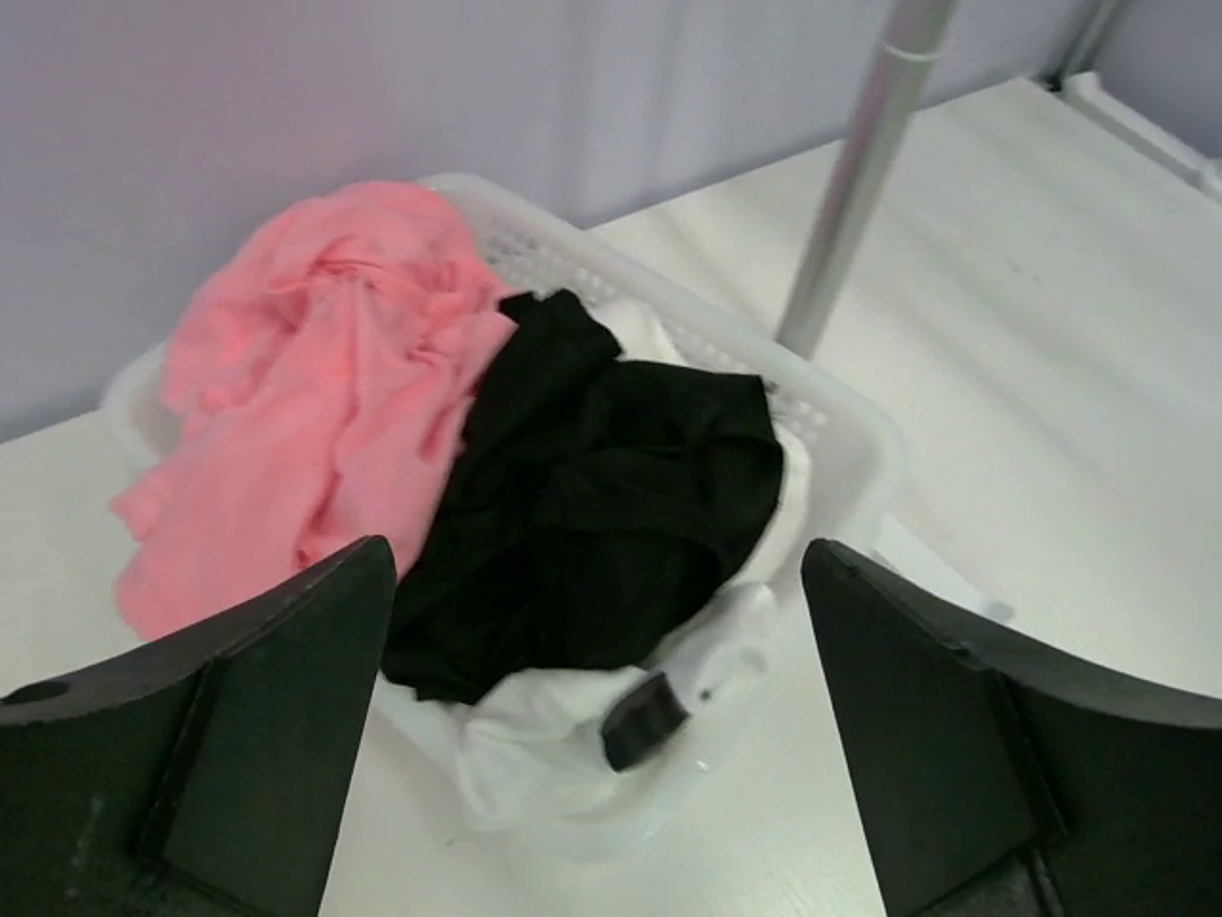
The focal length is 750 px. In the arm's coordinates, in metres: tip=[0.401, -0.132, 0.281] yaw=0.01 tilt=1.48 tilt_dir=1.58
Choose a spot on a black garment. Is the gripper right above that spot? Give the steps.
Black garment: pixel (613, 488)
Spot straight below the gripper: (599, 753)
Offset right in the picture ≈ 0.003 m
Offset up in the picture ≈ 0.085 m
Picture right, in the arm's axes = (cos(yaw), sin(yaw)) = (cos(0.01), sin(0.01)) = (1.000, 0.010)
Picture up, in the arm's axes = (-sin(yaw), cos(yaw)) = (-0.010, 1.000)
Move = offset right · picture right + offset up · picture up = 0.003 · (1.000, 0.010) + 0.085 · (-0.010, 1.000) = (0.002, 0.085) m
Goal = tip + move = (0.401, -0.132) + (0.002, 0.085) = (0.403, -0.047) m
Length of the move = √(0.002² + 0.085²) = 0.085 m
Lined up (within 0.02 m)? 0.085 ≥ 0.02, so no
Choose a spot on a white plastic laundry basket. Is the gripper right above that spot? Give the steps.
White plastic laundry basket: pixel (531, 247)
Spot straight below the gripper: (599, 753)
Offset right in the picture ≈ -0.048 m
Offset up in the picture ≈ 0.307 m
Picture right, in the arm's axes = (cos(yaw), sin(yaw)) = (cos(0.01), sin(0.01)) = (1.000, 0.010)
Picture up, in the arm's axes = (-sin(yaw), cos(yaw)) = (-0.010, 1.000)
Move = offset right · picture right + offset up · picture up = -0.048 · (1.000, 0.010) + 0.307 · (-0.010, 1.000) = (-0.051, 0.307) m
Goal = tip + move = (0.401, -0.132) + (-0.051, 0.307) = (0.350, 0.175) m
Length of the move = √((-0.051)² + 0.307²) = 0.311 m
Lined up (within 0.02 m)? 0.311 ≥ 0.02, so no
